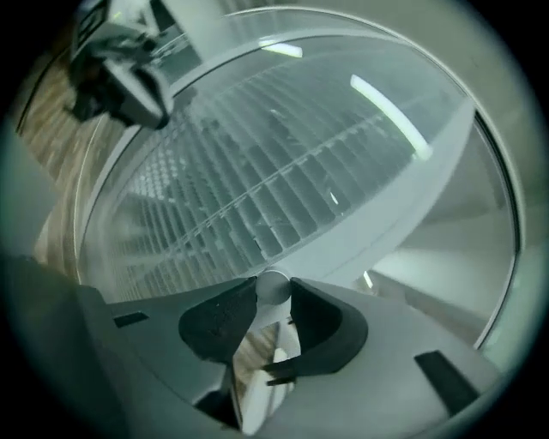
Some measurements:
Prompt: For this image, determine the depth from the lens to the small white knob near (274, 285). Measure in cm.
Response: It's about 10.0 cm away.

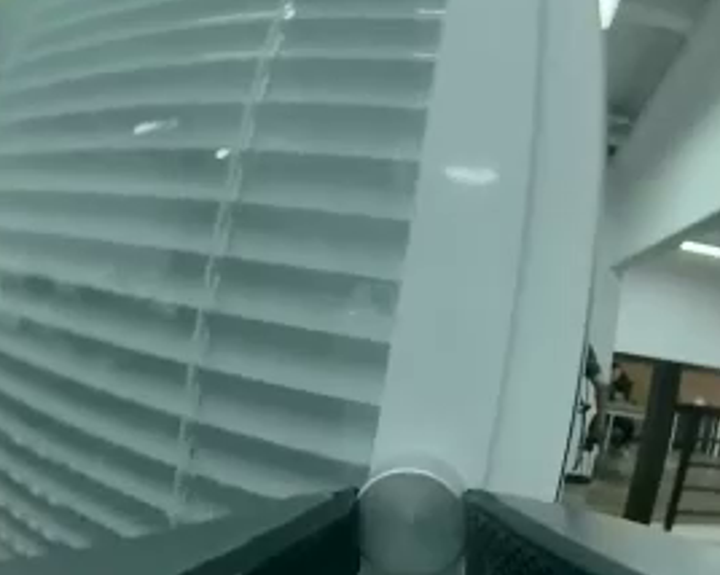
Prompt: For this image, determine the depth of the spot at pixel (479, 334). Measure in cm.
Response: It's about 11.8 cm away.

